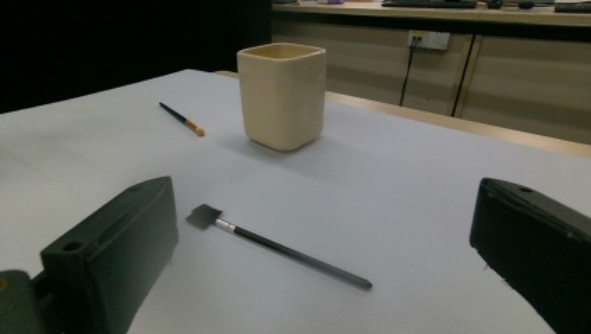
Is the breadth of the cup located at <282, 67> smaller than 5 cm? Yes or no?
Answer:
no
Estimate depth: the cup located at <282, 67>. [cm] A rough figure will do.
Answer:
31 cm
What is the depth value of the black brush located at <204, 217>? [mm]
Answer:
265 mm
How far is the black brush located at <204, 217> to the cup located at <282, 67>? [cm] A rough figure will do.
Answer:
17 cm
